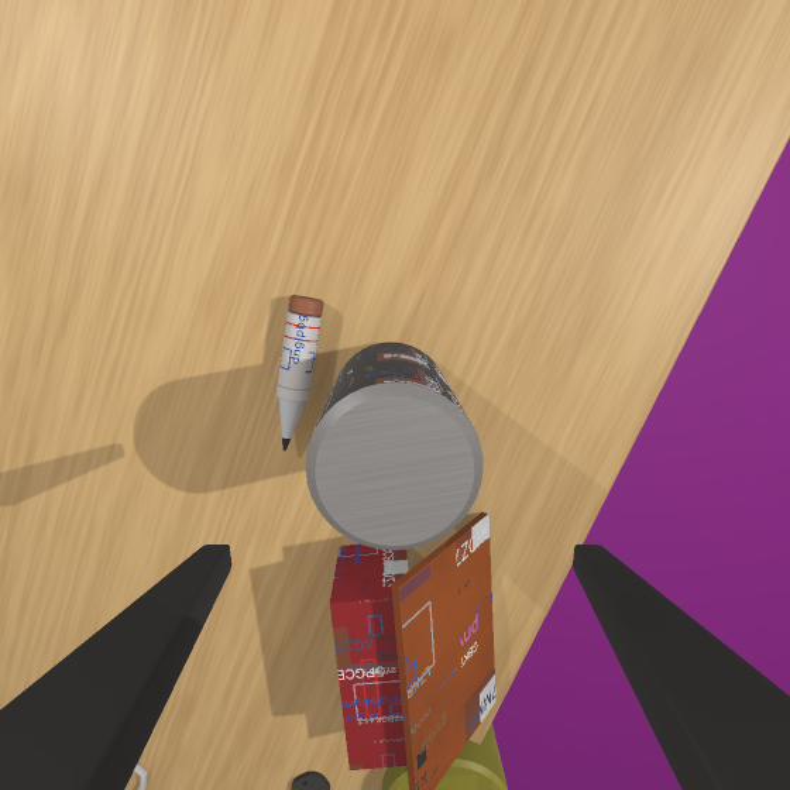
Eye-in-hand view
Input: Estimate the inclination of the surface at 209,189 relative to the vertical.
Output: 90 deg
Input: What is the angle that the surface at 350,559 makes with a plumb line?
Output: 0 deg
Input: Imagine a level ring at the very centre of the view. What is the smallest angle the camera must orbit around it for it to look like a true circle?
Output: 13 deg
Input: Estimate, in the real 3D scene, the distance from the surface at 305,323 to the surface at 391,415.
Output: 11.5 centimeters
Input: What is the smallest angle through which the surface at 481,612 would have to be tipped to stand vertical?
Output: 40 deg
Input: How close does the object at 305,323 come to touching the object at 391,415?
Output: 1.3 centimeters
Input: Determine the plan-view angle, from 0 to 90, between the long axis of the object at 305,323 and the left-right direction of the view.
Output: 79 deg
